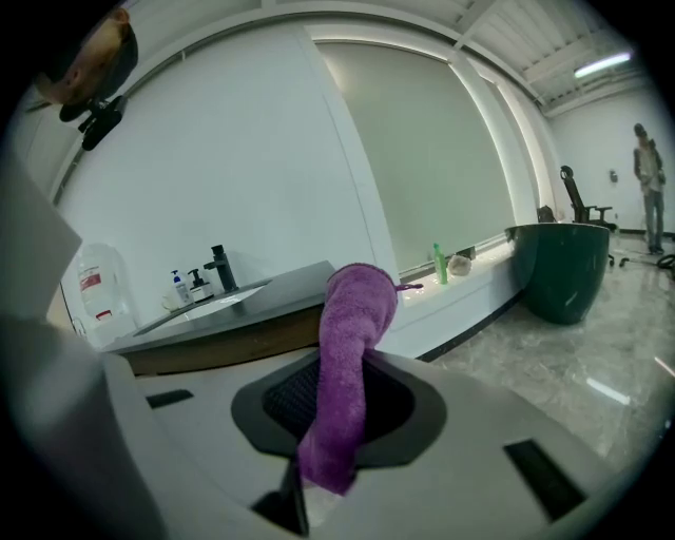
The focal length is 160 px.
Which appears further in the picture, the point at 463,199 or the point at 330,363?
the point at 463,199

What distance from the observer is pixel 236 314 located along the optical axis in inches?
7.38

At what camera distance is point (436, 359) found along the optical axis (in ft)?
2.650

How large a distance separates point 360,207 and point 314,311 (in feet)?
1.893

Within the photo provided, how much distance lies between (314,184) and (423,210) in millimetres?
659

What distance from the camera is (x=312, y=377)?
82 millimetres

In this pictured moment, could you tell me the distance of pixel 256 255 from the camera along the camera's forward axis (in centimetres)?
61.5

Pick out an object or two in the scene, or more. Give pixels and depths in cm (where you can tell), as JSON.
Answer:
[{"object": "dark green tub", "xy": [559, 270]}, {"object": "green bottle", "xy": [438, 262], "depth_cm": 83.2}]

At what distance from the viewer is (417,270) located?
1.011 metres

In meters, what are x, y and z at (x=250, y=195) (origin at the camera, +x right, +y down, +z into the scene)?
(-0.374, -0.317, 0.580)

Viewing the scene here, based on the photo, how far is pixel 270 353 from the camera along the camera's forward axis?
192 millimetres

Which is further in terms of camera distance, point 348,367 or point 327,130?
point 327,130

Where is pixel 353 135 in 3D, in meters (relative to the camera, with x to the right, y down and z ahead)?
(0.066, -0.632, 0.607)

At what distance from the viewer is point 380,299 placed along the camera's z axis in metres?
0.105

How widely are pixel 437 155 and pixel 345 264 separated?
1001mm

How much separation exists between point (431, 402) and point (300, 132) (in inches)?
34.77

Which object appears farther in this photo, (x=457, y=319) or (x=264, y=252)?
(x=457, y=319)

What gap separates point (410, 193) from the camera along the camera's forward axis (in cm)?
83.6
